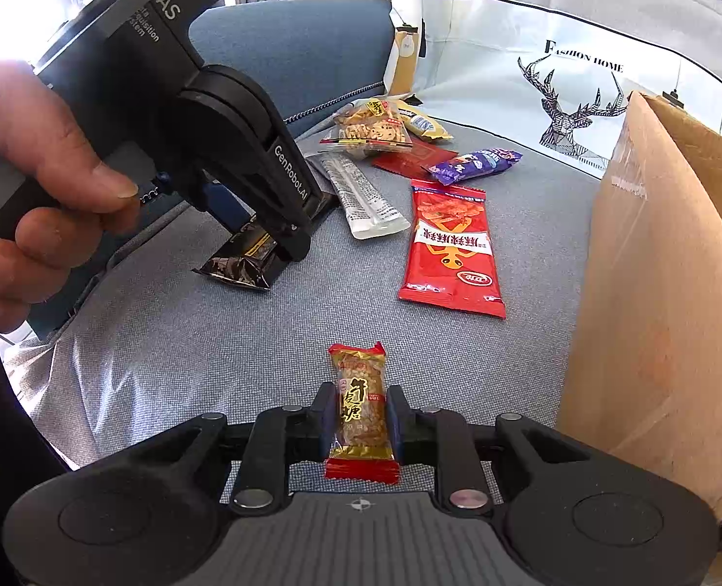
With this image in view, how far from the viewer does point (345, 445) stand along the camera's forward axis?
0.119m

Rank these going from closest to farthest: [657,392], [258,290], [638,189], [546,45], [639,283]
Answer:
[657,392]
[639,283]
[638,189]
[258,290]
[546,45]

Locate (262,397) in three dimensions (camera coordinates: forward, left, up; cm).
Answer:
(16.8, 4.8, -5.1)

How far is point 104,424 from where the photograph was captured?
0.501 feet

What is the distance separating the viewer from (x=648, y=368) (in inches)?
3.51

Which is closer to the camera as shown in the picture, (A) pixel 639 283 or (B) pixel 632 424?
(B) pixel 632 424

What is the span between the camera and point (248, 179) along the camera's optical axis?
0.467ft

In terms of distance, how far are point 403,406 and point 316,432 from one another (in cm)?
3.0

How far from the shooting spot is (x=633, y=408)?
3.54 inches

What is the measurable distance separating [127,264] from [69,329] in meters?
0.068

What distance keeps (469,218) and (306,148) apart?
18.9cm

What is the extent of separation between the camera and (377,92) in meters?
0.467

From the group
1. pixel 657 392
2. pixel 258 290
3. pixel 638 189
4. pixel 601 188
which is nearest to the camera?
pixel 657 392

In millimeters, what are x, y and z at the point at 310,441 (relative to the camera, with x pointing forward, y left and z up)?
(87, 13, -38)

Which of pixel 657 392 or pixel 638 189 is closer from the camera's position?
pixel 657 392

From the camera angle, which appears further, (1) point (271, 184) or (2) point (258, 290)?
(2) point (258, 290)

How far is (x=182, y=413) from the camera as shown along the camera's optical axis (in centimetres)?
16.0

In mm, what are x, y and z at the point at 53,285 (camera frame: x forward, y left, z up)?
(103, 118, 4)

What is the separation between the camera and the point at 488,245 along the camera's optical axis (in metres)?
0.242

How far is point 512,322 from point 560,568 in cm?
18.5

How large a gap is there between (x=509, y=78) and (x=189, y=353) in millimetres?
530

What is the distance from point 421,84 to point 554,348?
478 mm

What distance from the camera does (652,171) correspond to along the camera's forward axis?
131mm
